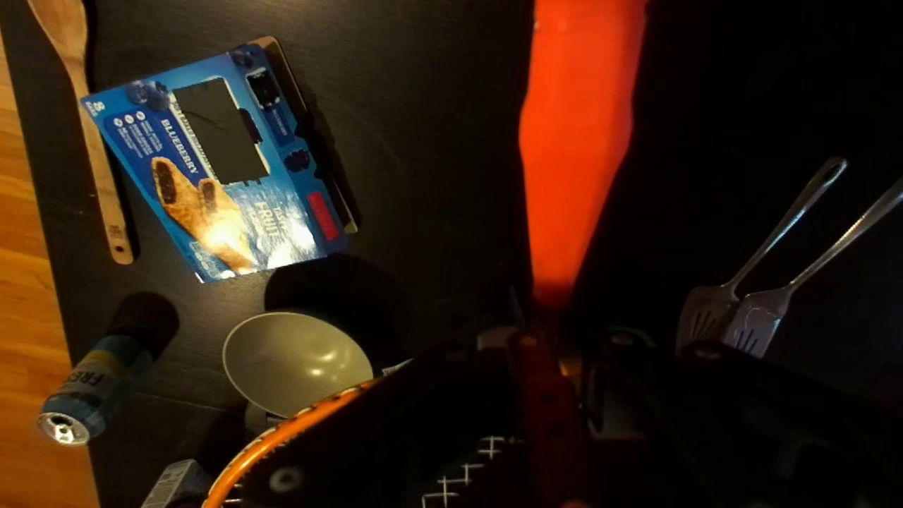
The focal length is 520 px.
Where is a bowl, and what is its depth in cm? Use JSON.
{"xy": [300, 363], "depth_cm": 62.1}
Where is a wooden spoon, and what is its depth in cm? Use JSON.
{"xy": [92, 141], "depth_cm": 49.1}
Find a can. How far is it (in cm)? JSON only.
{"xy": [98, 387], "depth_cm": 57.1}
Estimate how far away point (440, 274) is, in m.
0.567
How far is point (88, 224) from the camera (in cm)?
55.3
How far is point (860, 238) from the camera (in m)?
0.509
